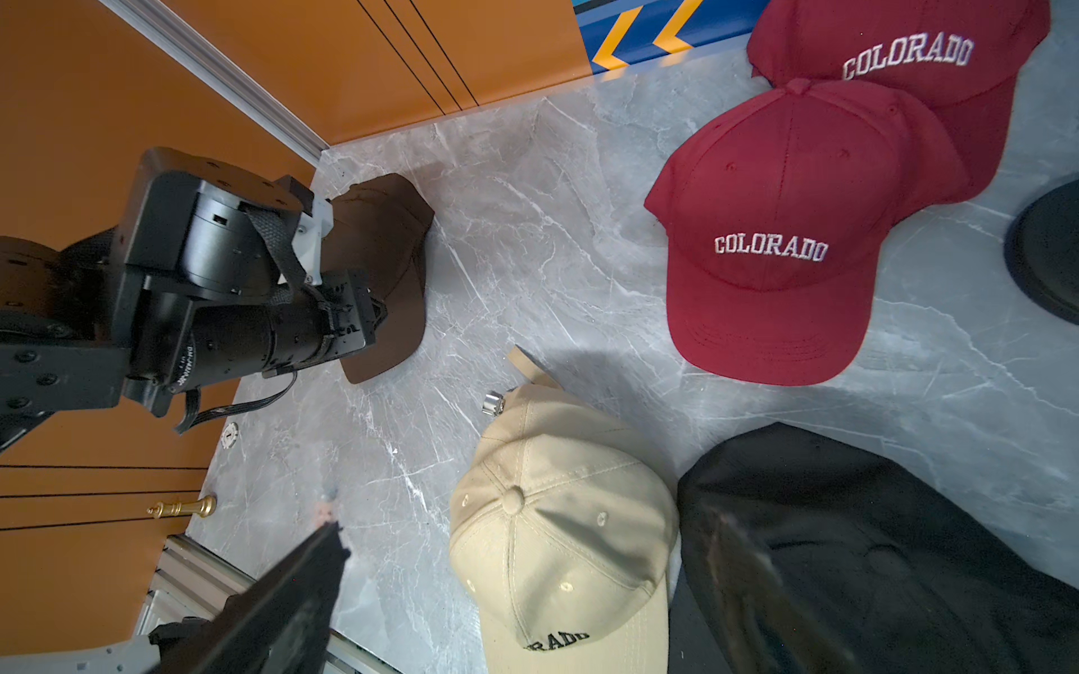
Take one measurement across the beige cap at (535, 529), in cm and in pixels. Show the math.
Real span ≈ 17.1 cm
Edge pixels: (452, 529), (676, 529)
Span in pixels = 676 - 452 = 224 px
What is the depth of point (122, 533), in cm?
58.7
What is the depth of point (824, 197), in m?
0.27
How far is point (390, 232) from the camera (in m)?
0.53
